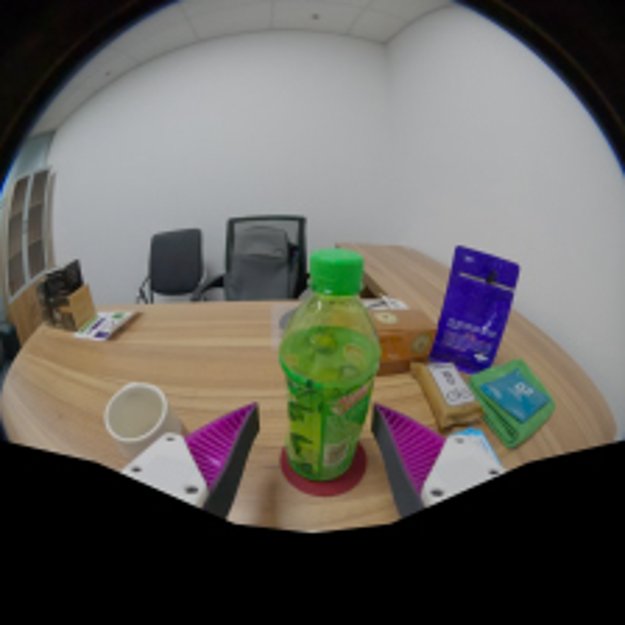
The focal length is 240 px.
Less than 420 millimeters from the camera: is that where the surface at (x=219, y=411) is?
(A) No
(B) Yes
B
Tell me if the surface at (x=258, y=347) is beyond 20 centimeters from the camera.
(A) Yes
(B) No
A
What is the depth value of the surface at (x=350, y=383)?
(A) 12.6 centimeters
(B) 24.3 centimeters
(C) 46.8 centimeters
A
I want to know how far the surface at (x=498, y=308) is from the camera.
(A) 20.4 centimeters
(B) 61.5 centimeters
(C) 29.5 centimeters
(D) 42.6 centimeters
C
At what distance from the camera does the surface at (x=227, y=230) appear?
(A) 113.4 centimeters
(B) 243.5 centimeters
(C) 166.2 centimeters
A
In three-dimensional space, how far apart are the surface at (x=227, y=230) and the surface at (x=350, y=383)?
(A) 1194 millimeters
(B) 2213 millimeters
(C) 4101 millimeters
A
